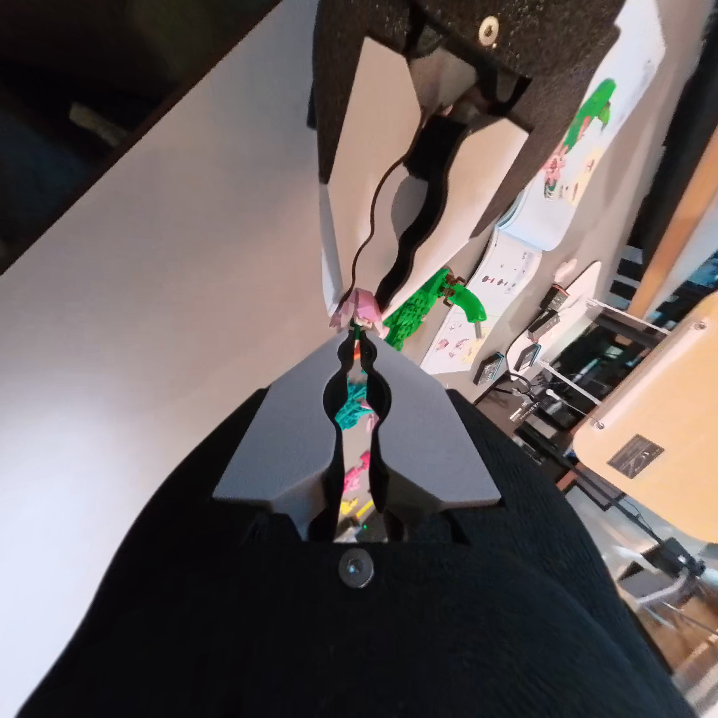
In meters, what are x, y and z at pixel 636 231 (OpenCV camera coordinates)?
(0.506, -0.232, 0.549)

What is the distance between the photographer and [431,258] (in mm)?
135

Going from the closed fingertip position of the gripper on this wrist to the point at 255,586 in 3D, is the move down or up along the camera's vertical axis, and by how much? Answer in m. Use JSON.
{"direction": "down", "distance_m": 0.050}

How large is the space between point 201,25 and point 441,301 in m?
0.28

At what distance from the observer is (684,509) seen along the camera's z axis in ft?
1.52

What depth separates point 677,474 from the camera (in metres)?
0.46

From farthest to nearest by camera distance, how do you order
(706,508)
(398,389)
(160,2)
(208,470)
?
1. (706,508)
2. (160,2)
3. (398,389)
4. (208,470)

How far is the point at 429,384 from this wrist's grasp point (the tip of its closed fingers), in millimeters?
64

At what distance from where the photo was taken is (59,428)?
188 millimetres

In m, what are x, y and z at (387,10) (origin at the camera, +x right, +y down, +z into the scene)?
(0.008, -0.097, 0.084)

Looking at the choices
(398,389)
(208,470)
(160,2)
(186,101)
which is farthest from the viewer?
(160,2)

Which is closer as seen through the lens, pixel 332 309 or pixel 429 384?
pixel 429 384

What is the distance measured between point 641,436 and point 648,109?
444mm

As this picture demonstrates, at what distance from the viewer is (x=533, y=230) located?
0.33m

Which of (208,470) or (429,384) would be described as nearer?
(208,470)

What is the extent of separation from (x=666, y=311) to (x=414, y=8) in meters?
2.42

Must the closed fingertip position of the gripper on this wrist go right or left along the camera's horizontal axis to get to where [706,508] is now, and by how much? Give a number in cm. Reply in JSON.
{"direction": "right", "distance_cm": 51.8}

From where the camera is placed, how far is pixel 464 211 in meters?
0.12

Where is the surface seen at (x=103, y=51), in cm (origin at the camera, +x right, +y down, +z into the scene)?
(-17.0, -20.4, 20.0)

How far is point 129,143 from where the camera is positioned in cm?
13.5

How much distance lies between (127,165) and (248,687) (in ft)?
0.61

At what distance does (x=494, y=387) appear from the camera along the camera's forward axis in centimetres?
64.6

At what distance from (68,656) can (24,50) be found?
0.33 meters

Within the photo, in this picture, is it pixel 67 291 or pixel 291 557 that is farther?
pixel 67 291

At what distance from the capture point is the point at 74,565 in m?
0.26

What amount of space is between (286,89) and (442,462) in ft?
0.62

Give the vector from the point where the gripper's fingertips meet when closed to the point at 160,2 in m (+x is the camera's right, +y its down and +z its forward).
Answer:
(-0.121, -0.204, 0.031)
